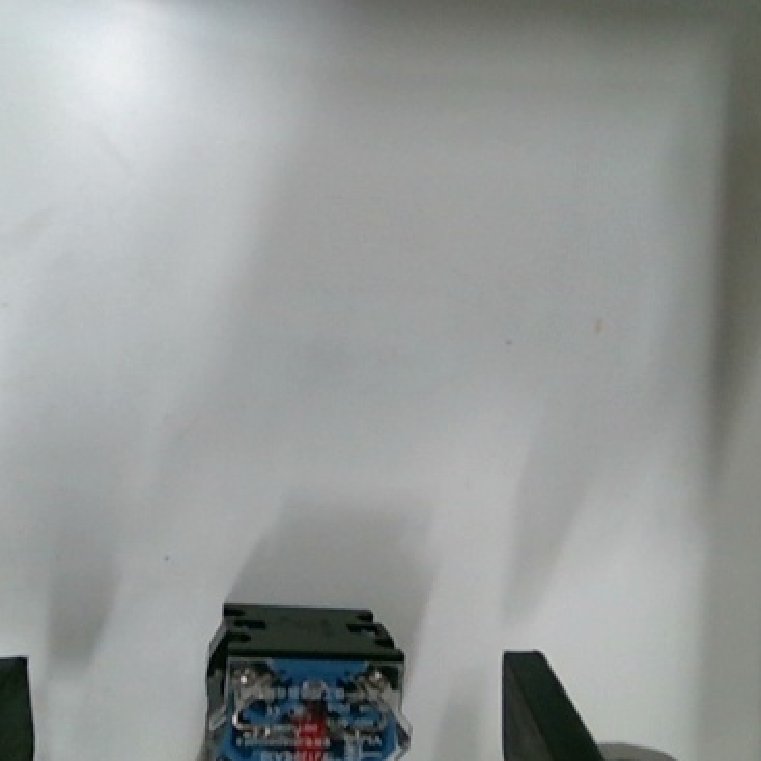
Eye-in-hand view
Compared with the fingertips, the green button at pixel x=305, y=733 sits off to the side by 0.8 cm to the right.
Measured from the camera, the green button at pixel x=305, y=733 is 14.4 cm away.
